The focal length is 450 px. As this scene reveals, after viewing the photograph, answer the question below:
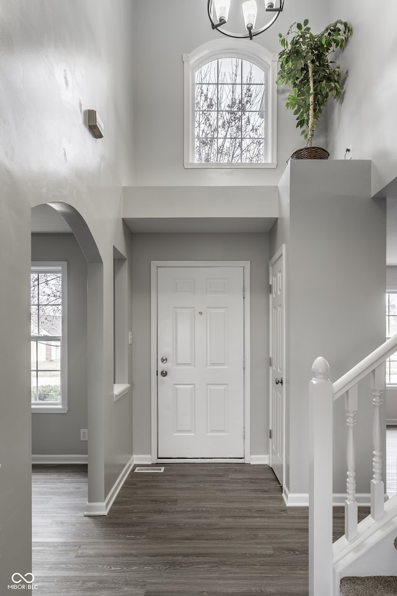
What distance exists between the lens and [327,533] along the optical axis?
203 centimetres

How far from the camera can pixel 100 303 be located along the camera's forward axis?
327 centimetres

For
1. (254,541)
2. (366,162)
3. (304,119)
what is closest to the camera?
(254,541)

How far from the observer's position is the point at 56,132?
2219mm

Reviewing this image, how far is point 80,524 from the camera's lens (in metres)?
3.07

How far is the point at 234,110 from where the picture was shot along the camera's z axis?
4762 millimetres

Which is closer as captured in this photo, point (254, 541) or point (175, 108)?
point (254, 541)

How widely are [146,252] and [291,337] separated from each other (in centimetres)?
186

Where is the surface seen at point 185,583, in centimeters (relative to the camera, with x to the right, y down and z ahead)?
(-7, 149, 237)

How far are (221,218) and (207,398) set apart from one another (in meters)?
1.81

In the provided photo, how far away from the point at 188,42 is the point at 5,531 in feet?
15.3

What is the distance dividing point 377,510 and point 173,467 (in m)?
2.56

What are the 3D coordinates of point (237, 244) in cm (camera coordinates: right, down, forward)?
(40, -54, 458)

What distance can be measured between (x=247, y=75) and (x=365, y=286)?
8.88 feet

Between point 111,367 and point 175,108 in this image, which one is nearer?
point 111,367

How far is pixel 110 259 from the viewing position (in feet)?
11.5

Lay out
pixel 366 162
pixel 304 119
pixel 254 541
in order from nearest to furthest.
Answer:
pixel 254 541 → pixel 366 162 → pixel 304 119

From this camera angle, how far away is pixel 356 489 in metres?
3.44

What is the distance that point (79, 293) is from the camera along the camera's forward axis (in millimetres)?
4602

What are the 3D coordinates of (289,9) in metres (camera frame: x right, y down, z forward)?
(0.94, -2.98, 4.67)

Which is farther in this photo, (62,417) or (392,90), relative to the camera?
(62,417)

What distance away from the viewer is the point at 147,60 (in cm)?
465

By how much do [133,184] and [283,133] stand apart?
163cm
